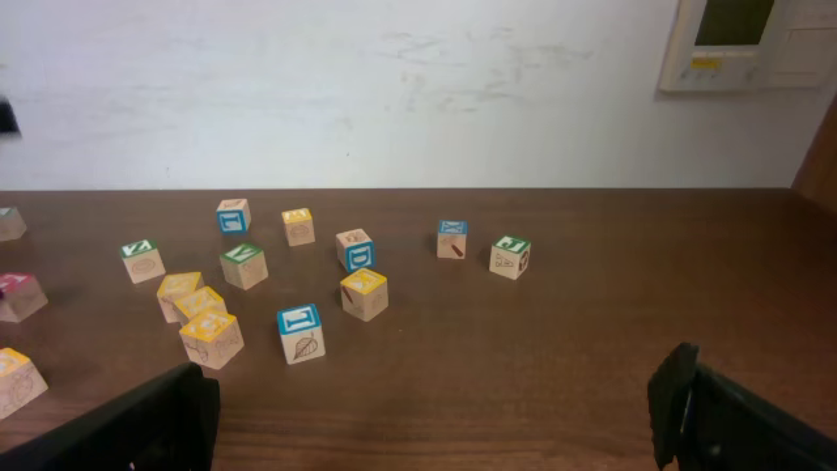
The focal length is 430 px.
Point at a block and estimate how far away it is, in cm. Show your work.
Location: (301, 327)
Edge pixels: (294, 307), (307, 358)
Size in the image = √((307 − 294)² + (358 − 307)²) = 53 px
True size ≈ 4.0 cm
Distance = focal length × true size / size in the image = 430 × 4.0 / 53 = 32.5 cm
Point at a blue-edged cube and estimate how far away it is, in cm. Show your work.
Location: (233, 208)
Edge pixels: (233, 199), (233, 233)
Size in the image = 233 − 199 = 34 px
True size ≈ 4.1 cm
Distance = focal length × true size / size in the image = 430 × 4.1 / 34 = 51.9 cm
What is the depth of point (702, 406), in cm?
8.1
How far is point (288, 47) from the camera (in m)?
0.532
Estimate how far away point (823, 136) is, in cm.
58.6
